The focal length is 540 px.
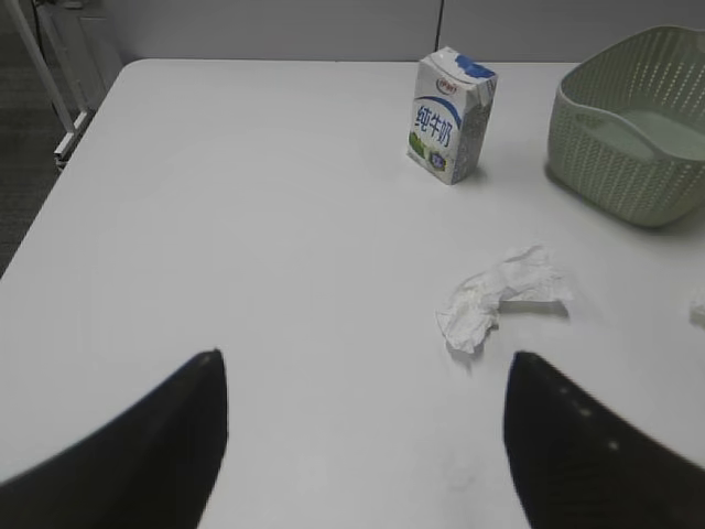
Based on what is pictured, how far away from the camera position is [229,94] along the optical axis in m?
0.644

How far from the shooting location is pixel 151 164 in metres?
0.555

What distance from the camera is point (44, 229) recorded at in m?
0.493

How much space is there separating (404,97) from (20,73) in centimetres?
197.0

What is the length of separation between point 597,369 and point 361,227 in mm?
224

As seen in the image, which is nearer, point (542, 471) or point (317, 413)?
point (542, 471)

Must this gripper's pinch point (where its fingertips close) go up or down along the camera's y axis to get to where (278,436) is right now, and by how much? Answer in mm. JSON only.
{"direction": "down", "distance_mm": 93}

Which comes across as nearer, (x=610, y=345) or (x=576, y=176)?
(x=610, y=345)

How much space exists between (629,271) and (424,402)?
0.218 m

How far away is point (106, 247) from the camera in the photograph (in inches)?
18.81

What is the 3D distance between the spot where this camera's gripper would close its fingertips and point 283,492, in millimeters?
254

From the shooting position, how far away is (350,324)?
0.423 meters

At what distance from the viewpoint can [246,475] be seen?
13.64 inches

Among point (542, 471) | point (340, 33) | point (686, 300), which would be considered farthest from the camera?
point (340, 33)

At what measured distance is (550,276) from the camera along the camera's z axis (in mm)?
429

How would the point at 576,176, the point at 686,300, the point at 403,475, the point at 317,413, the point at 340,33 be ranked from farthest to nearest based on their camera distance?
the point at 340,33 > the point at 576,176 > the point at 686,300 > the point at 317,413 > the point at 403,475

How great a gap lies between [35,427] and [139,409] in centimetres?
34.2

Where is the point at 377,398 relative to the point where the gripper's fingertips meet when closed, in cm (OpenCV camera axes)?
(1.3, 7.3, 26.2)

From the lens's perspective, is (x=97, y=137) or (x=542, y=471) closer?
(x=542, y=471)

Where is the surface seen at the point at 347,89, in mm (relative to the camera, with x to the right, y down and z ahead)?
(-10, -191, 653)

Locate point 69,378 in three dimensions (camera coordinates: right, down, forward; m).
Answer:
(-0.206, 0.093, 0.392)

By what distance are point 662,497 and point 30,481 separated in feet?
0.264

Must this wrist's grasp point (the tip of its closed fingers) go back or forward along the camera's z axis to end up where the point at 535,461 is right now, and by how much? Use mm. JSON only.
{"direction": "back", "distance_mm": 18}

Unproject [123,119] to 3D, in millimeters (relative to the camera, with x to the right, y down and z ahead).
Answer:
(-259, -144, 608)

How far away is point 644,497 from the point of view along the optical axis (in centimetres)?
6.7

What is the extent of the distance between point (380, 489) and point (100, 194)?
0.379 metres

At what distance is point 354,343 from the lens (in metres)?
0.412
